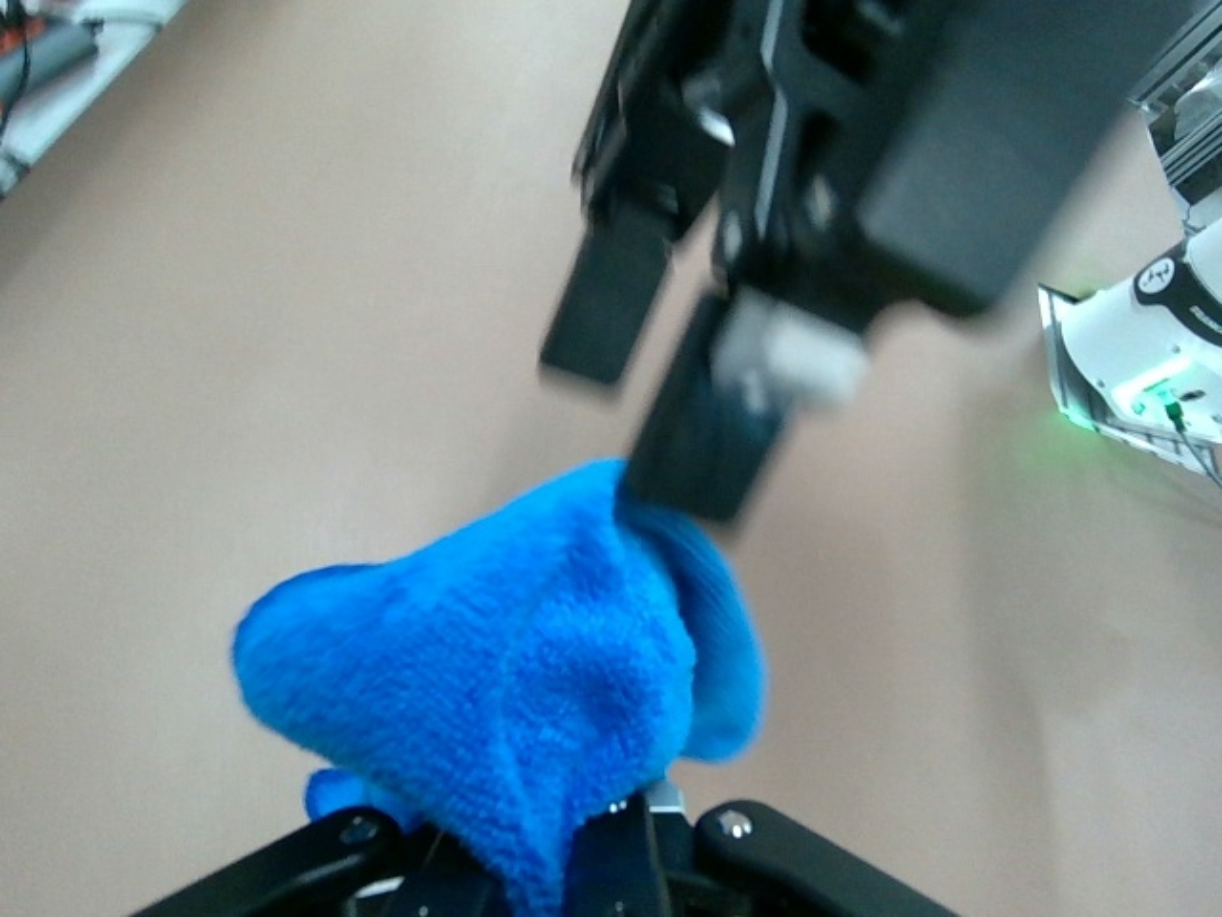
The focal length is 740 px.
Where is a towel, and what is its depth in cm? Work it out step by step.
Pixel: (506, 698)
Edge pixels: (448, 535), (569, 847)
Apparent size = √((569 − 448)² + (847 − 535)²) = 335 px
Physical size ≈ 4.9 cm
Distance = focal length × physical size / apparent size = 740 × 4.9 / 335 = 10.8 cm
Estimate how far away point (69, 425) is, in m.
0.47
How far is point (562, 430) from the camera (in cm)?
58.7
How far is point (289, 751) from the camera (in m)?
0.43
